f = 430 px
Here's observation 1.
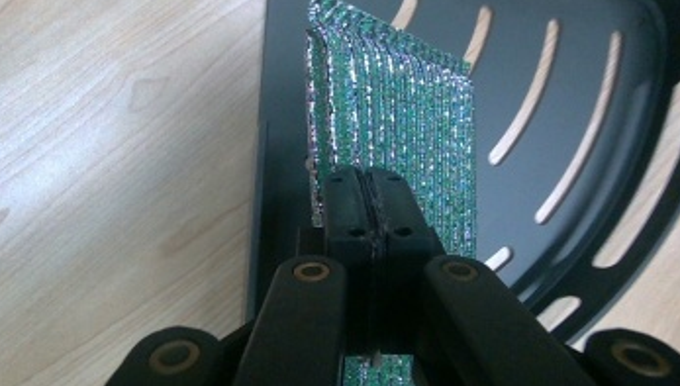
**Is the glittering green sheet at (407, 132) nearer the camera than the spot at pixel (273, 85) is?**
Yes.

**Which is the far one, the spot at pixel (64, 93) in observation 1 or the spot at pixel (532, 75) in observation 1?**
The spot at pixel (532, 75) in observation 1.

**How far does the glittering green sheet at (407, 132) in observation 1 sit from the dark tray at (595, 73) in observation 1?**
About 14.5 cm.

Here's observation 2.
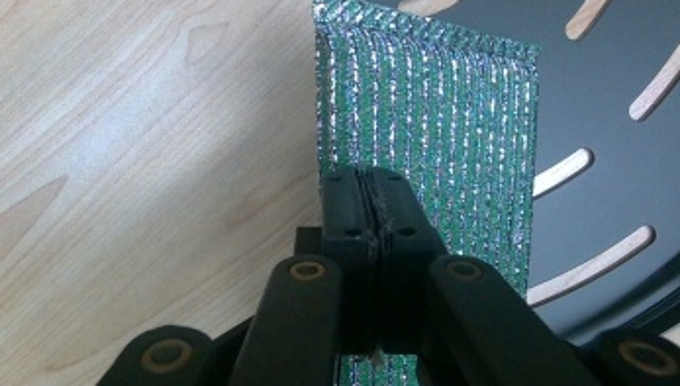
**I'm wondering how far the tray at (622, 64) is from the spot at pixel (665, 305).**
About 9.6 cm.

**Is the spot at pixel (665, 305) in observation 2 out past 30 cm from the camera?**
No.

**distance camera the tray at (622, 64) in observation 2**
About 16.8 cm.

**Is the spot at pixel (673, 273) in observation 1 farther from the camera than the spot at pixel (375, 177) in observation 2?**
Yes.

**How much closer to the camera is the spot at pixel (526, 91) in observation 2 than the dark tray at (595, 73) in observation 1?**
8.2 cm.

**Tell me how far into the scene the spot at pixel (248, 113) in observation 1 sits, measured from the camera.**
About 19.1 cm.

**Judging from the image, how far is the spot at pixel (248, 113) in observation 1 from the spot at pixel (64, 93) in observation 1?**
About 7.7 cm.

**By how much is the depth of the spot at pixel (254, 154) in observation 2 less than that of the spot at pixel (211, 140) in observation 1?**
2.5 cm.

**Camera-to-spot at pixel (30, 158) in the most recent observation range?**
About 15.5 cm.

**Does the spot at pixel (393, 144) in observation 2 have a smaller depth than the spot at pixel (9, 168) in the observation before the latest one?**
Yes.

